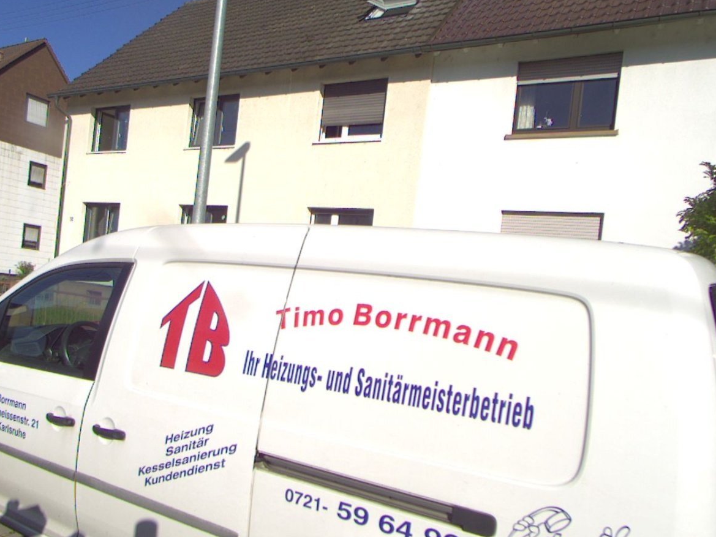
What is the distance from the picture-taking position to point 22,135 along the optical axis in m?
25.7

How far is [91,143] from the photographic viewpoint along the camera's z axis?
17643 mm

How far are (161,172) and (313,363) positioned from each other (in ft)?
49.6

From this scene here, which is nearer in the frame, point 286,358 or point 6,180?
point 286,358

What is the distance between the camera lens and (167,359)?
7.72 ft

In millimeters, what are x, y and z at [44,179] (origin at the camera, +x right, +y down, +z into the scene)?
(-14375, -3912, 26901)

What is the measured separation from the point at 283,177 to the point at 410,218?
3381 mm

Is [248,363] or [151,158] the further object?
[151,158]

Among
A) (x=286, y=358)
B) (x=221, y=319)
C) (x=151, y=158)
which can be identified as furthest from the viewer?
(x=151, y=158)

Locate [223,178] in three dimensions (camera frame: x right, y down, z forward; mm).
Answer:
(-3353, -2140, 14956)

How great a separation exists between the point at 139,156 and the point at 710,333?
1663 centimetres

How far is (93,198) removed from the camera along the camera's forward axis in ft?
56.6

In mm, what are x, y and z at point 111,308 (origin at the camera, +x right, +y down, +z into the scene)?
(-1066, 163, 2532)

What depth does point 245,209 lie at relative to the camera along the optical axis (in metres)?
14.6

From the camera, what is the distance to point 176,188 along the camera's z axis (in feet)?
51.6

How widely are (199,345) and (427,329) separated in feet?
3.00

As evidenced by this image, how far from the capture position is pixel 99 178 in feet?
56.4

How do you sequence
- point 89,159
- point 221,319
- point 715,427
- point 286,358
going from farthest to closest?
point 89,159 > point 221,319 > point 286,358 > point 715,427

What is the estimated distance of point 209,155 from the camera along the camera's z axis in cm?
709

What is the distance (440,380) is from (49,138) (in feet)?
96.3

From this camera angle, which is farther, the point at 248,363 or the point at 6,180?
the point at 6,180

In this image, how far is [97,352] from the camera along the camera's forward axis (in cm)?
244

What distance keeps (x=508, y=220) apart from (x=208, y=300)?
33.0 feet
